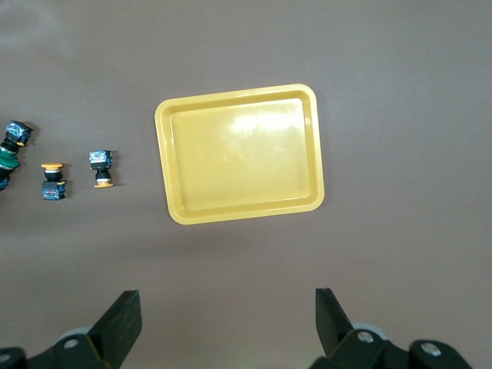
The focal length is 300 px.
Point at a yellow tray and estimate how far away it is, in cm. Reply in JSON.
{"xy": [241, 151], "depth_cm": 64.5}
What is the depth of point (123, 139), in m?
0.648
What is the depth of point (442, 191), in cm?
64.4
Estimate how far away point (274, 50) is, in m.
0.617
